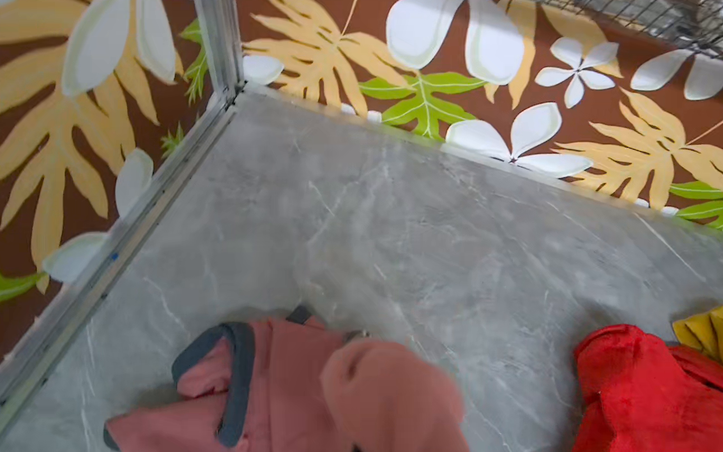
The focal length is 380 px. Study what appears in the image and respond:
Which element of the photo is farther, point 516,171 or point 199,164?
point 516,171

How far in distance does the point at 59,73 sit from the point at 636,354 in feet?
1.97

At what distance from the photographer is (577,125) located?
0.51 m

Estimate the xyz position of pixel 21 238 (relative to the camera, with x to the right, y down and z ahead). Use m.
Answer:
(-0.307, 0.008, 0.375)

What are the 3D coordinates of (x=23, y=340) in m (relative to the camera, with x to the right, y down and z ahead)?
(-0.335, 0.104, 0.421)

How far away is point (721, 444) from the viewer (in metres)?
0.32

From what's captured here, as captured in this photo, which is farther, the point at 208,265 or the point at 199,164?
the point at 199,164

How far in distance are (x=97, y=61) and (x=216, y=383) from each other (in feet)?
1.02

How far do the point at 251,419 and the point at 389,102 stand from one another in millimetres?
429

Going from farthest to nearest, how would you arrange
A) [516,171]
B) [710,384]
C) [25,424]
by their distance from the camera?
[516,171] → [710,384] → [25,424]

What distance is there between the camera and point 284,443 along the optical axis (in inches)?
12.75

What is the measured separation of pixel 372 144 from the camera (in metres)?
0.56

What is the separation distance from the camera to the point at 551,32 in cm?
42.7

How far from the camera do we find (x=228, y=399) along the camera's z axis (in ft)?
1.11

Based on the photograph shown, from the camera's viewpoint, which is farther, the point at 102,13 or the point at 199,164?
the point at 199,164

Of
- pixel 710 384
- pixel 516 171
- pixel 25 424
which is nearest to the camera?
pixel 25 424

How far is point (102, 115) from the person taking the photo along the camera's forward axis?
41.5 centimetres

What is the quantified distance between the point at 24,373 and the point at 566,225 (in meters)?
0.63

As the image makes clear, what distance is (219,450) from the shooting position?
1.071 feet

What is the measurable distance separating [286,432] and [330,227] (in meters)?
0.21

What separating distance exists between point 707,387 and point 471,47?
1.434ft

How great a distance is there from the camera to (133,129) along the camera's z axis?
0.47 meters

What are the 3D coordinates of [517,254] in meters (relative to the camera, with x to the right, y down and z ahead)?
(0.207, 0.034, 0.486)
